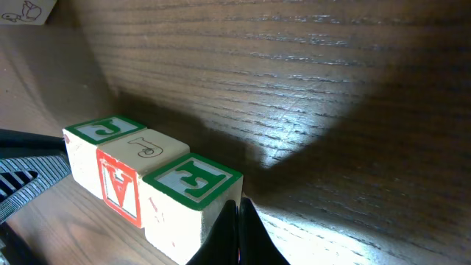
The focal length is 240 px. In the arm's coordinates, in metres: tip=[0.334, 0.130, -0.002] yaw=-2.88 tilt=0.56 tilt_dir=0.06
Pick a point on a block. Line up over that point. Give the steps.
Block: pixel (188, 188)
Going straight down, the gripper lands at: (247, 204)
Gap right in the picture: about -0.012 m
Gap up in the picture: about 0.016 m
Picture right, in the arm's axes = (cos(yaw), sin(yaw)) = (cos(-2.88), sin(-2.88)) = (-0.966, -0.259)
Picture up, in the arm's axes = (-sin(yaw), cos(yaw)) = (0.259, -0.966)
Move = gap right * picture right + gap up * picture up = -0.012 * (-0.966, -0.259) + 0.016 * (0.259, -0.966) = (0.016, -0.012) m
Target = tip + move = (0.334, 0.130) + (0.016, -0.012) = (0.350, 0.118) m
Distance to move = sqrt(0.016^2 + (-0.012)^2) = 0.02000 m
Lined up already (within 0.02 m)? 0.02000 >= 0.02, so no
